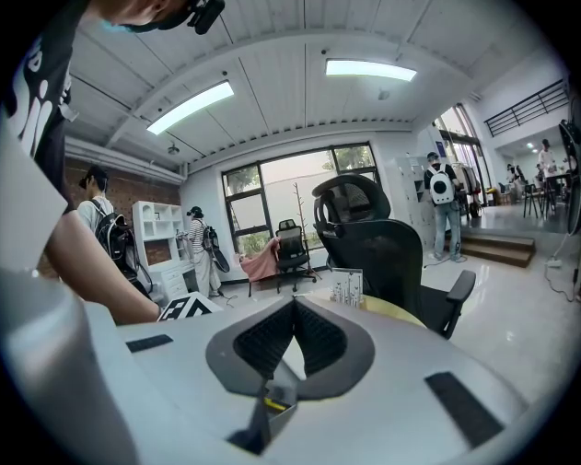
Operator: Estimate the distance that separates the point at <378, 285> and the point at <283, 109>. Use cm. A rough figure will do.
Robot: Somewhere around 268 centimeters.
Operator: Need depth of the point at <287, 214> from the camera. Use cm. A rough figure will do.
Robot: Its depth is about 302 centimeters.
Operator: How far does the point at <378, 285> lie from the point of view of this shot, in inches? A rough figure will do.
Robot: The camera is 16 inches from the point at <378, 285>.
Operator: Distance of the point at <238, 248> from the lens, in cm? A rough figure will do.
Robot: The point at <238, 248> sits about 319 centimeters away.
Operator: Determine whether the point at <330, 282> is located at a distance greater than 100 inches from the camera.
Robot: no
